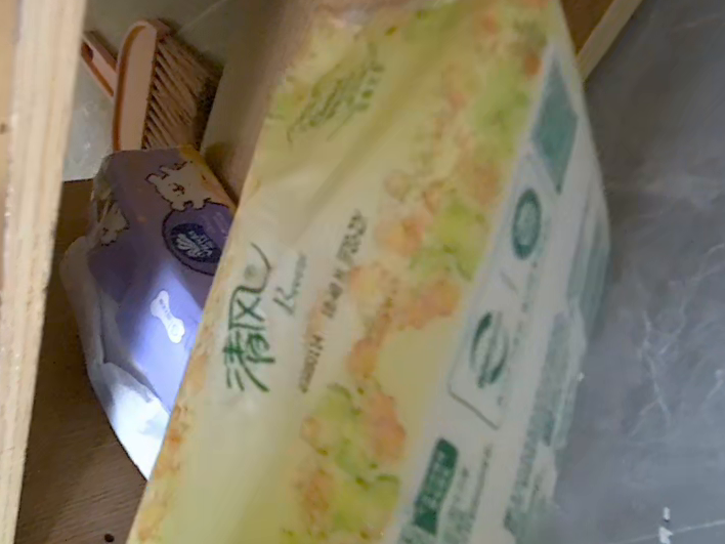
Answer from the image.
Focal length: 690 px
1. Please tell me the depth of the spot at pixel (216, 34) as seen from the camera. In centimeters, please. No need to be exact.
37 centimeters
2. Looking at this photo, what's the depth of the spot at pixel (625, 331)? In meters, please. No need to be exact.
0.24 meters
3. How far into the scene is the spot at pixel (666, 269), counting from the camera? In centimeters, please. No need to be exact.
23 centimeters
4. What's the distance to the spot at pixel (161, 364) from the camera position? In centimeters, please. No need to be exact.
29 centimeters
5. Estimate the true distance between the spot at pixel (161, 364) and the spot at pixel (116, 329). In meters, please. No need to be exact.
0.03 meters
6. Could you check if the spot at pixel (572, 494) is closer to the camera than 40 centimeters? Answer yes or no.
Yes
